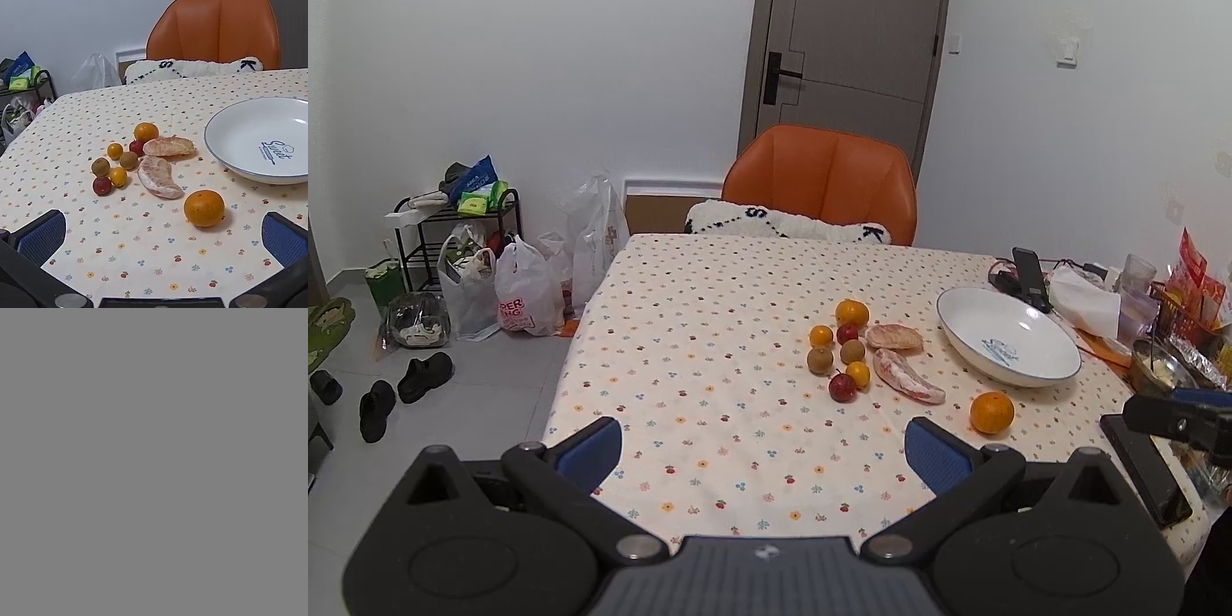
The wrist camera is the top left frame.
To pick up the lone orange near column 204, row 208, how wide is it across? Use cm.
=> About 4.4 cm.
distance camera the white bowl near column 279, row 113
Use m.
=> About 0.461 m.
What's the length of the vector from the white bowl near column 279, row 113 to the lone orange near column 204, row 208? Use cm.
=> About 23.7 cm.
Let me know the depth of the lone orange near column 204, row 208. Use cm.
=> About 30.8 cm.
